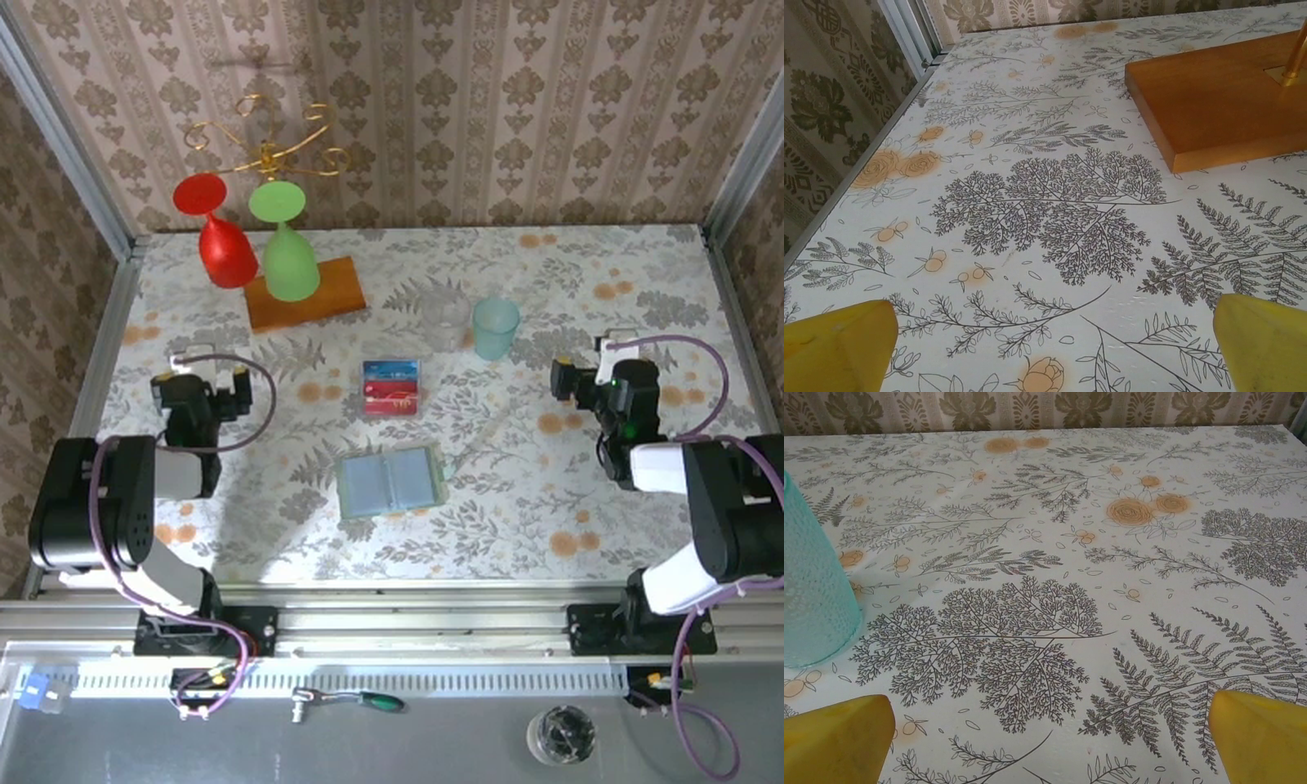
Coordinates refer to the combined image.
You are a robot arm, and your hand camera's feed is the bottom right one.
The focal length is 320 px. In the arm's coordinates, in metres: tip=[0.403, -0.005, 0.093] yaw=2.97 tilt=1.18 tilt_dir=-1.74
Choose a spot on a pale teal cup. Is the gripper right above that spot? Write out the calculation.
Pale teal cup: at (808, 587)
Where the gripper would land: (1055, 773)
Offset right in the picture: about -0.120 m
Offset up in the picture: about 0.072 m
Picture right, in the arm's axes = (cos(yaw), sin(yaw)) = (cos(2.97), sin(2.97)) = (-0.985, 0.171)
Picture up, in the arm's axes = (-sin(yaw), cos(yaw)) = (-0.171, -0.985)
Move = offset right * picture right + offset up * picture up = -0.120 * (-0.985, 0.171) + 0.072 * (-0.171, -0.985) = (0.106, -0.091) m
Target = tip + move = (0.403, -0.005) + (0.106, -0.091) = (0.509, -0.096) m
Length of the move = sqrt(0.106^2 + (-0.091)^2) = 0.140 m
Lined up (within 0.02 m)? 0.140 >= 0.02, so no
